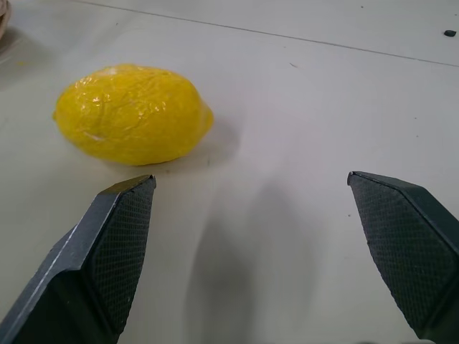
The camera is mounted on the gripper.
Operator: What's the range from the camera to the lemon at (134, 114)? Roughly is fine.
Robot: 5 inches
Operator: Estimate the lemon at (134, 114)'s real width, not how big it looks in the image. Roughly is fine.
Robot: 2 inches
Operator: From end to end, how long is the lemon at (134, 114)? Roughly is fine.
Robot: 3 inches
